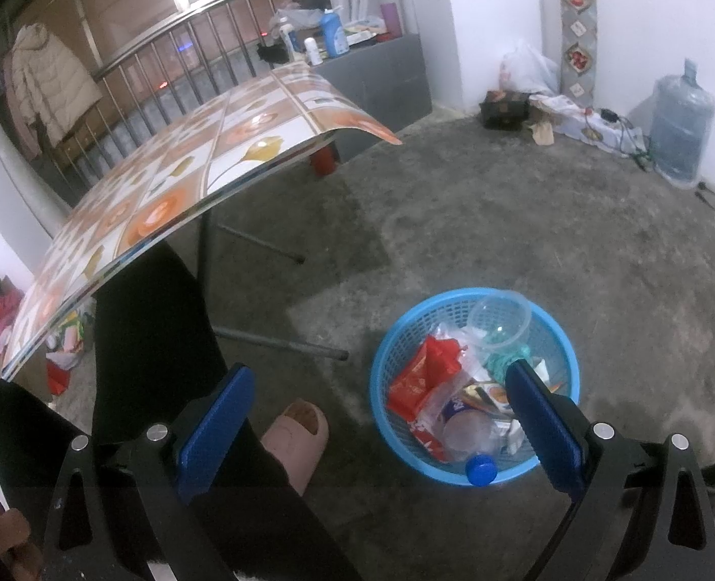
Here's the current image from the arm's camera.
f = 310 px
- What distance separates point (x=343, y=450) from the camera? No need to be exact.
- 21 in.
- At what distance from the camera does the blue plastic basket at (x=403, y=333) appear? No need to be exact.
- 16 in.
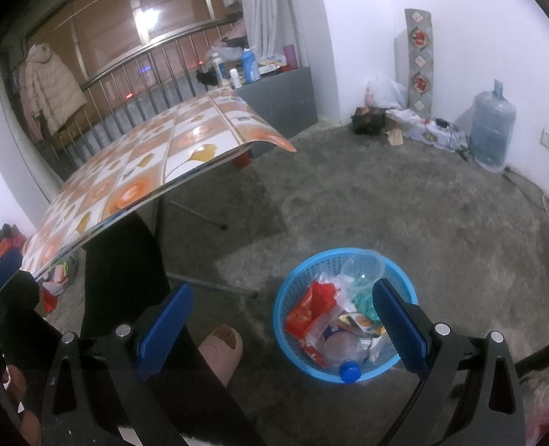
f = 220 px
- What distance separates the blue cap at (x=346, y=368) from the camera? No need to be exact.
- 10 in.
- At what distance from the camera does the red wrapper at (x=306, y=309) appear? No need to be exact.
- 15 in.
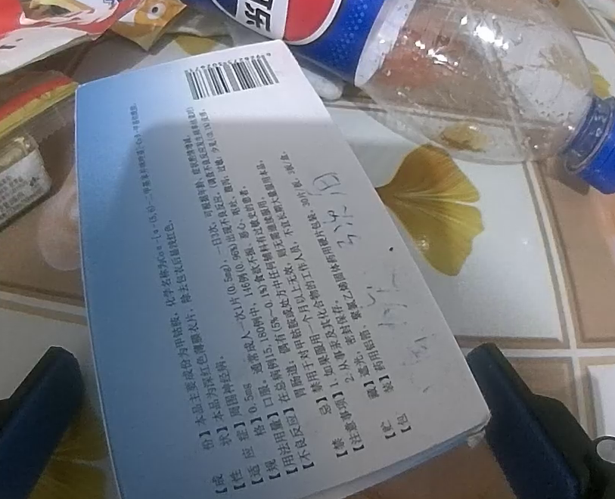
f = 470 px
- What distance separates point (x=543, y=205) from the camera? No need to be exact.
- 6 in.
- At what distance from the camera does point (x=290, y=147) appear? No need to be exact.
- 5 in.
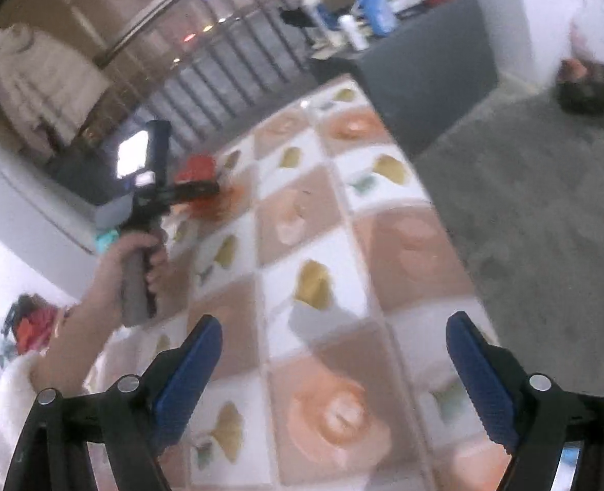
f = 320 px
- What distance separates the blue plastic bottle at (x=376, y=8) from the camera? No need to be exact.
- 25 in.
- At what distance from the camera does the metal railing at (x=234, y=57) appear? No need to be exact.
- 75 in.
